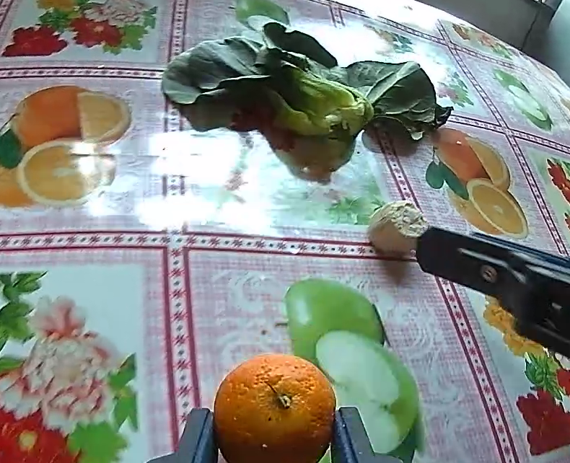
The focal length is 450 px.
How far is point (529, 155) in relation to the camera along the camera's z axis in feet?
1.02

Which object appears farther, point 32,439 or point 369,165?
point 369,165

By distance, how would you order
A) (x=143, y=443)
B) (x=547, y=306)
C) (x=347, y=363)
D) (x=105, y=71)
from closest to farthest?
(x=547, y=306), (x=143, y=443), (x=347, y=363), (x=105, y=71)

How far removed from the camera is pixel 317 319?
168mm

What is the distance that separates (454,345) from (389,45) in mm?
260

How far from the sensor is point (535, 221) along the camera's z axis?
10.53 inches

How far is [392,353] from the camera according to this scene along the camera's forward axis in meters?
0.17

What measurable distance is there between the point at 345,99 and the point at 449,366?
5.55 inches

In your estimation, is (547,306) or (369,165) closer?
(547,306)

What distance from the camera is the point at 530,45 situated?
1459mm

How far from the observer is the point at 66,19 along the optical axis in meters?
0.24

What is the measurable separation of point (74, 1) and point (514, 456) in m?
0.36

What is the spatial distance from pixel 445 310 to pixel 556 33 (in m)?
1.69

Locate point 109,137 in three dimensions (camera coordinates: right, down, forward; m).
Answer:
(-0.085, -0.049, 0.204)

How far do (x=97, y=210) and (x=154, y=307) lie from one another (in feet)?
0.18

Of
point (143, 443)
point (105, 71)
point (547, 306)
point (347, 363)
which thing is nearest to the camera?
point (547, 306)

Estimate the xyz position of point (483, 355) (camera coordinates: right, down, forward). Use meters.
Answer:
(0.089, 0.052, 0.179)

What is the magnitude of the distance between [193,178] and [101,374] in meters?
0.10

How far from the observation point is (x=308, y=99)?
232 millimetres

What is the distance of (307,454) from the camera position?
0.10 m

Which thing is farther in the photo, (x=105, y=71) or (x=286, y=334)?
(x=105, y=71)

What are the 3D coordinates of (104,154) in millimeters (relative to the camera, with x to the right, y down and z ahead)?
(-84, -39, 197)

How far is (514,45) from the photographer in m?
1.48
